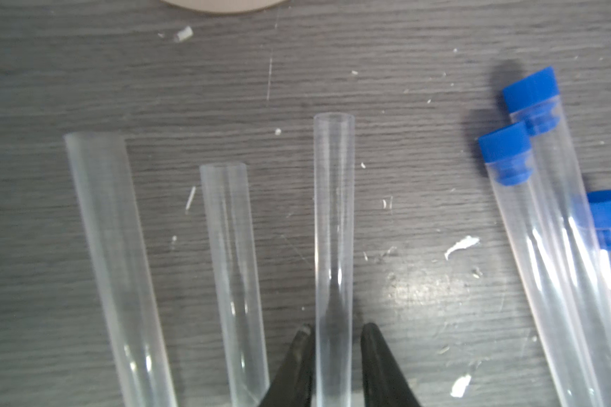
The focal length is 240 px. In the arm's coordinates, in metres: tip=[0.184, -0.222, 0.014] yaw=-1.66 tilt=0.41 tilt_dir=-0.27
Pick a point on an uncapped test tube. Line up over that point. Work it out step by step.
Uncapped test tube: pixel (333, 220)
Going straight down, the gripper lands at: (330, 335)
Gap right in the image ≈ 0.002 m
Gap up in the image ≈ 0.045 m
Image right, in the arm's axes = (cos(yaw), sin(yaw)) = (cos(-1.66), sin(-1.66)) = (-0.089, -0.996)
Image up, in the arm's axes = (-sin(yaw), cos(yaw)) = (0.996, -0.089)
Move = gap right · image right + gap up · image up = 0.002 · (-0.089, -0.996) + 0.045 · (0.996, -0.089) = (0.045, -0.006) m
Target = tip + move = (0.184, -0.222) + (0.045, -0.006) = (0.229, -0.228) m
Length of the move = √(0.045² + (-0.006)²) = 0.045 m
Lined up before the move (within 0.02 m)? 0.045 ≥ 0.02, so no
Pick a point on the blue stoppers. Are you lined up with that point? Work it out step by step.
Blue stoppers: pixel (505, 147)
Going straight down, the gripper lands at: (330, 335)
Gap right in the image ≈ 0.065 m
Gap up in the image ≈ 0.072 m
Image right, in the arm's axes = (cos(yaw), sin(yaw)) = (cos(-1.66), sin(-1.66)) = (-0.089, -0.996)
Image up, in the arm's axes = (-sin(yaw), cos(yaw)) = (0.996, -0.089)
Move = gap right · image right + gap up · image up = 0.065 · (-0.089, -0.996) + 0.072 · (0.996, -0.089) = (0.066, -0.071) m
Target = tip + move = (0.184, -0.222) + (0.066, -0.071) = (0.250, -0.293) m
Length of the move = √(0.066² + (-0.071)²) = 0.097 m
Lined up (within 0.02 m)? 0.097 ≥ 0.02, so no
